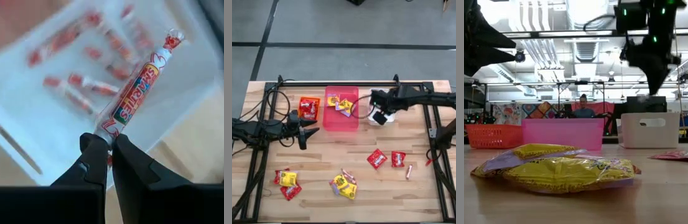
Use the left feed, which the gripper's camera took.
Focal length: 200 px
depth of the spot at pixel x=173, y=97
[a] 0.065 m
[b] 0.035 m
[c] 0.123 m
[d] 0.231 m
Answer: [d] 0.231 m
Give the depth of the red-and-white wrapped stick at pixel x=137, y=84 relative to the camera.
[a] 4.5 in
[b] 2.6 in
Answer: [a] 4.5 in
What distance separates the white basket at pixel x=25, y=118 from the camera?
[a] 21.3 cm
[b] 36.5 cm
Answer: [a] 21.3 cm
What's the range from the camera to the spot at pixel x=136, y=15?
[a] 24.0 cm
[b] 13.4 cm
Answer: [a] 24.0 cm
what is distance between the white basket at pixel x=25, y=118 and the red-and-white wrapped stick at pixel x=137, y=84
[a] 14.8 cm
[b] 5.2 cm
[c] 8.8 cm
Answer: [a] 14.8 cm
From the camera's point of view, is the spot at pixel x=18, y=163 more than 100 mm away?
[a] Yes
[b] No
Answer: [a] Yes
